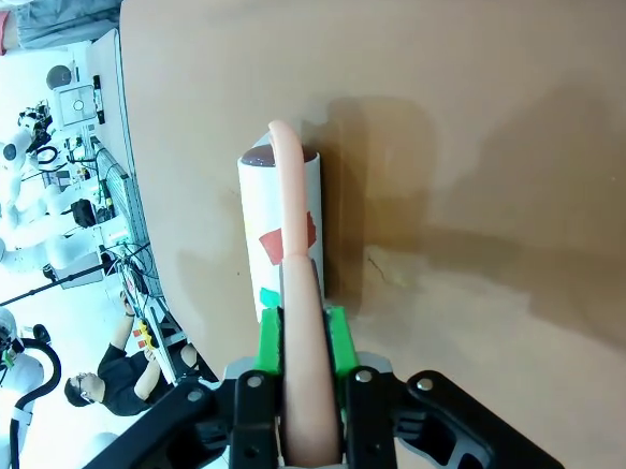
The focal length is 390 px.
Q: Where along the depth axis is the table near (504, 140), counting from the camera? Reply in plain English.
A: The depth is 0.123 m.
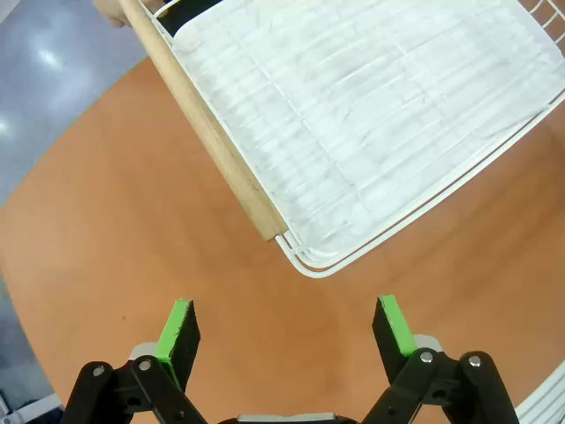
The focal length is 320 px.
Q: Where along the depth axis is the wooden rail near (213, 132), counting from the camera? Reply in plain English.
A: The depth is 0.162 m.
